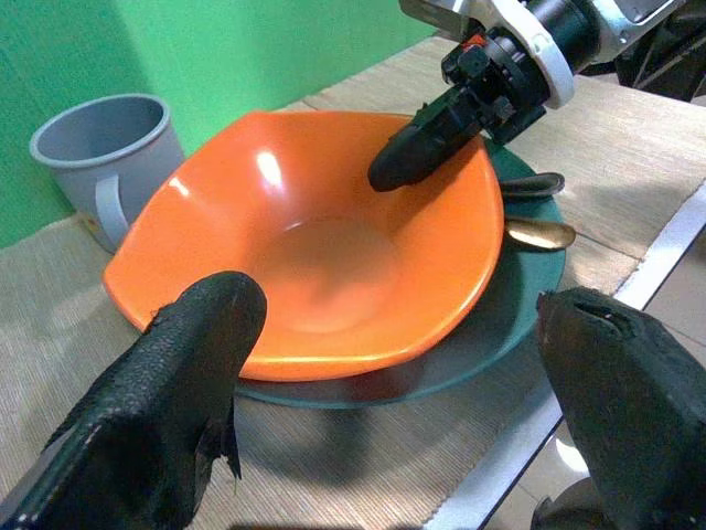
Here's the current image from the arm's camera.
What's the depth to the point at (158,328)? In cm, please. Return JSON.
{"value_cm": 7.1}
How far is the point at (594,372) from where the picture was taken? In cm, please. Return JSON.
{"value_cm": 7.9}
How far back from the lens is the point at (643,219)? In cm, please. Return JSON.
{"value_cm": 29.4}
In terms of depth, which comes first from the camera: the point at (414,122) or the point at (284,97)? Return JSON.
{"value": "point at (414,122)"}
